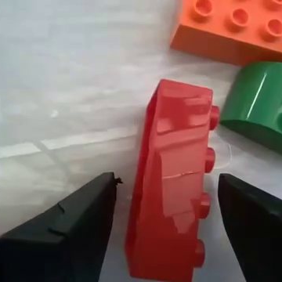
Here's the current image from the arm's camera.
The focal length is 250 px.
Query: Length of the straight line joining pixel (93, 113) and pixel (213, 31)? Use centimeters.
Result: approx. 6.0 cm
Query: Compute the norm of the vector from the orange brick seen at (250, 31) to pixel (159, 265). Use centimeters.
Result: approx. 9.7 cm
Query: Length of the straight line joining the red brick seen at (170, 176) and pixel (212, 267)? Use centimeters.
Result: approx. 5.4 cm
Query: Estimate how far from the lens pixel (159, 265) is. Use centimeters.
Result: approx. 7.7 cm
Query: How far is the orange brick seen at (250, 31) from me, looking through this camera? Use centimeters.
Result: approx. 10.5 cm
